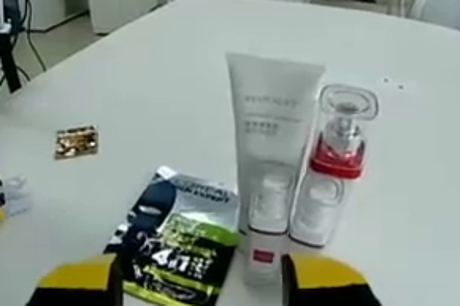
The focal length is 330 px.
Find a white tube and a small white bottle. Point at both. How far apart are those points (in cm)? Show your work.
White tube: pixel (275, 94), depth ≈ 20.4 cm
Small white bottle: pixel (272, 198), depth ≈ 20.3 cm
Gap across the image ≈ 6.6 cm
Depth gap = 20.4 - 20.3 = 0.1 cm
Straight-line distance = sqrt(gap across the image^2 + depth gap^2) = sqrt(6.6^2 + 0.1^2) = 6.6 cm
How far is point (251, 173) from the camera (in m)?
0.23
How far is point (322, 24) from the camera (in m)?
0.89
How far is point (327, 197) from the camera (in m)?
0.19
